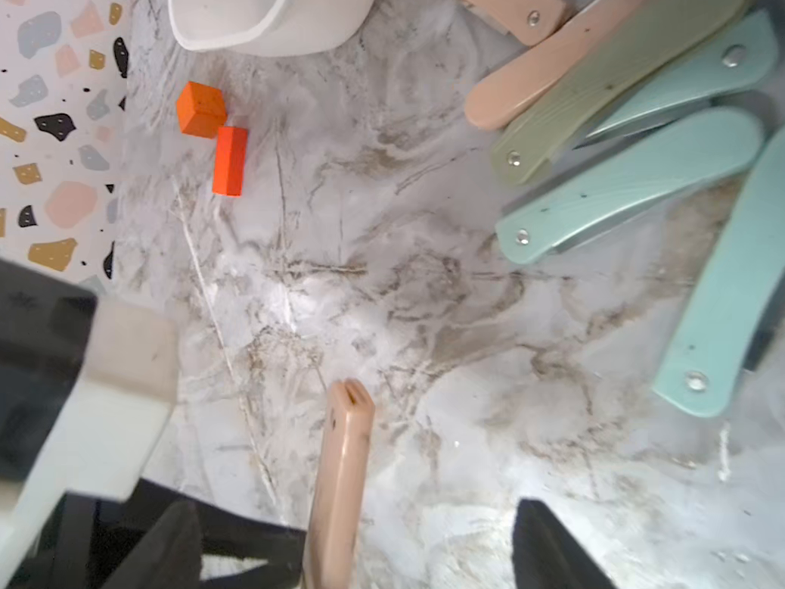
Question: I'm curious how wide the curved knife at <699, 151> is. Use cm.
Answer: approx. 2 cm

